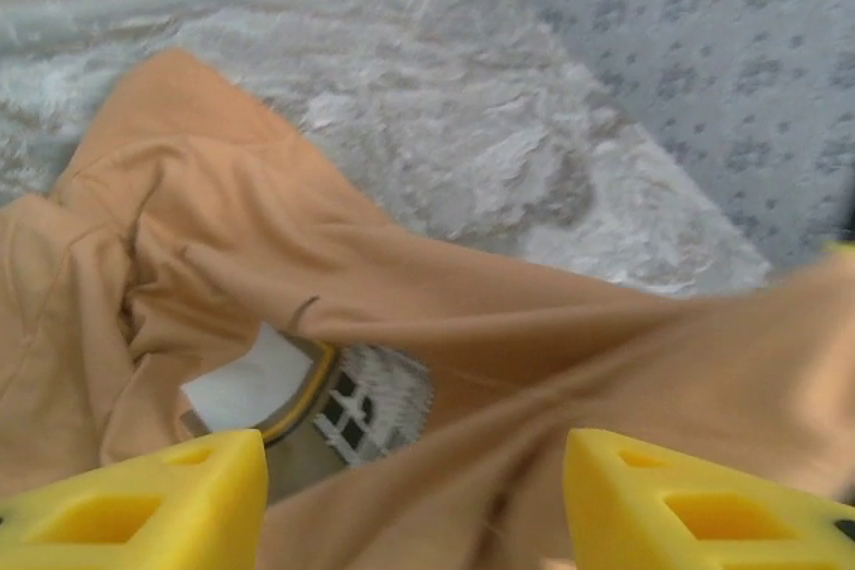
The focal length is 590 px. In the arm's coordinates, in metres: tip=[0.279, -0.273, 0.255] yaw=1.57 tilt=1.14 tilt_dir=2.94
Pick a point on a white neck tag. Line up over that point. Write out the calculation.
White neck tag: at (240, 384)
Spot straight below the gripper: below the image
Offset right in the image ~ -0.009 m
Offset up in the image ~ 0.093 m
Image right, in the arm's axes = (cos(yaw), sin(yaw)) = (cos(1.57), sin(1.57)) = (0.001, 1.000)
Image up, in the arm's axes = (-sin(yaw), cos(yaw)) = (-1.000, 0.001)
Move = offset right * image right + offset up * image up = -0.009 * (0.001, 1.000) + 0.093 * (-1.000, 0.001) = (-0.093, -0.009) m
Goal = tip + move = (0.279, -0.273) + (-0.093, -0.009) = (0.186, -0.282) m
Distance to move = sqrt((-0.093)**2 + (-0.009)**2) = 0.093 m
Already lined up (within 0.02 m)? 0.093 >= 0.02, so no
